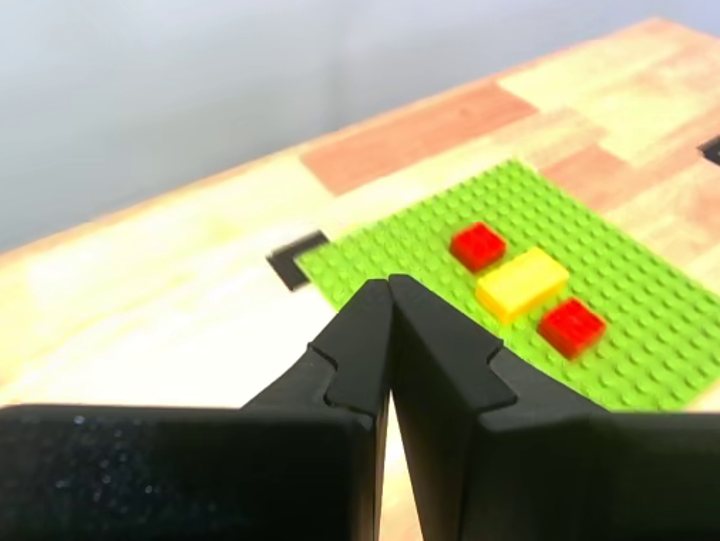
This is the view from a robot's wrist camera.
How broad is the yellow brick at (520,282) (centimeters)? ~4.1 cm
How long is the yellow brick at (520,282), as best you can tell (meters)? ~0.069 m
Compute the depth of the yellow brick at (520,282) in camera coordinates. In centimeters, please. ~41.4 cm
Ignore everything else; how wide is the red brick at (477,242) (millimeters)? ~37 mm
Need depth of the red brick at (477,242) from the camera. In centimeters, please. ~44.4 cm
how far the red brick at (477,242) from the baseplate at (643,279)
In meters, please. ~0.137 m
